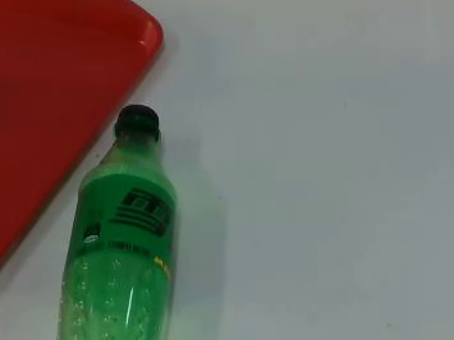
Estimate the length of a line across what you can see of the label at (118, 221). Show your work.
Real span ~ 5.8 cm
Opposite edges: (75, 214), (172, 230)
Apparent span = sqrt((172 - 75)**2 + (230 - 214)**2) = 98 px
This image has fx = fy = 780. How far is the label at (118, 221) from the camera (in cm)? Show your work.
Distance = focal length * real span / apparent span = 780 * 5.8 / 98 = 46.2 cm
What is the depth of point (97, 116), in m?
0.586
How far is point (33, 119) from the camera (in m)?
0.590
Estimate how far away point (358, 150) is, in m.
0.558
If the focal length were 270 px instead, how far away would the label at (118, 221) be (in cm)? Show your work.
Distance = focal length * real span / apparent span = 270 * 5.8 / 98 = 16.0 cm
